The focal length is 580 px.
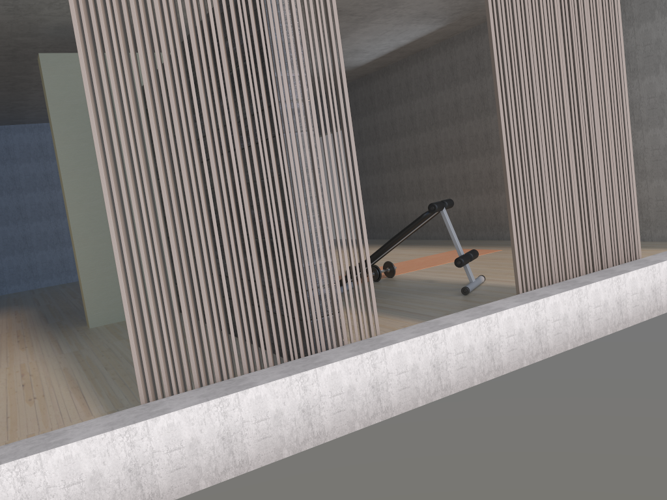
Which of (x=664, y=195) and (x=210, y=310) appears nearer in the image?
(x=210, y=310)

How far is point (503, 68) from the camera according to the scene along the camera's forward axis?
308cm

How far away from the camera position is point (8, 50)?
572cm

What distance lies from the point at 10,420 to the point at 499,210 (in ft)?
20.0

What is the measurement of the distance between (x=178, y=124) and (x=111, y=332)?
3332mm

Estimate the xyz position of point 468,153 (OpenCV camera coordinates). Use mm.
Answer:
(1838, -1315, 7853)

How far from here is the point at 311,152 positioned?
2.55 meters

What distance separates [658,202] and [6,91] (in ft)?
25.3

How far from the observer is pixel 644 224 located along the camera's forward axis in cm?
587

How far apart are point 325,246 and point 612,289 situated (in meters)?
1.74

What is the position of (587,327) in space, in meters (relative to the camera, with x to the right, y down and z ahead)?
(1.37, 0.42, 3.12)

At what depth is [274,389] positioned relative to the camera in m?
2.22

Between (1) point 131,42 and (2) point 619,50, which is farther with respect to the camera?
(2) point 619,50

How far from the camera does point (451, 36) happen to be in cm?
770

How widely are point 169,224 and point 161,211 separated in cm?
6

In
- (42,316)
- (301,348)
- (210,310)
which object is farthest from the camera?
(42,316)

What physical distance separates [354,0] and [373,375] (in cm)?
439

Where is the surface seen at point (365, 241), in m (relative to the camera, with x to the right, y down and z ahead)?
(0.15, -0.04, 2.66)

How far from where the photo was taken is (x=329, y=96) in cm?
255

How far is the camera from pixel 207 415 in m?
2.10

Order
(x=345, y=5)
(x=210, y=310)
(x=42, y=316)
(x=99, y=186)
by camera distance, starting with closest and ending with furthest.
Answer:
(x=210, y=310) → (x=99, y=186) → (x=345, y=5) → (x=42, y=316)

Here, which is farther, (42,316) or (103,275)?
(42,316)

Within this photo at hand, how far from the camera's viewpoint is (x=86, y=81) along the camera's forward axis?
206 cm
